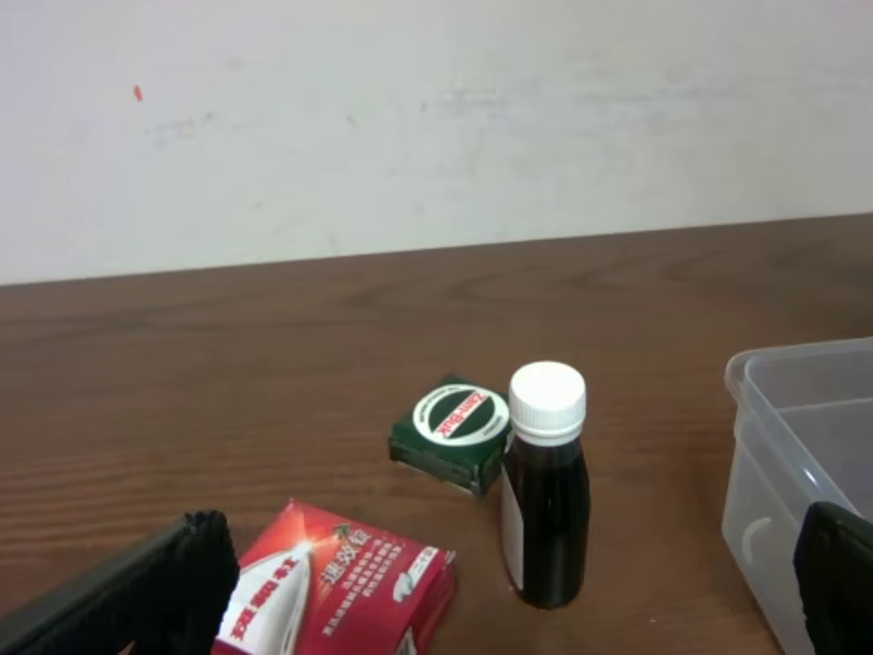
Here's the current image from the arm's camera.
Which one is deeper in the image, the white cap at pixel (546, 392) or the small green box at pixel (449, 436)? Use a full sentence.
Of the small green box at pixel (449, 436) and the white cap at pixel (546, 392), the one sitting further away is the small green box.
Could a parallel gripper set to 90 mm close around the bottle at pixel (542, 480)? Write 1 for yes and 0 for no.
1
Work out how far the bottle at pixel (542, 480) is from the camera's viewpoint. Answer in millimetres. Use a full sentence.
The distance between the lens and the bottle at pixel (542, 480) is 235 mm.
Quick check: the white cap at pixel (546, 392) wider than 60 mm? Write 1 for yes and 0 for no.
0
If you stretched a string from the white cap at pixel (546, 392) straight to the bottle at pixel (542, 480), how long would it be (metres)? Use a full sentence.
A straight line from the white cap at pixel (546, 392) to the bottle at pixel (542, 480) would be 0.037 m long.
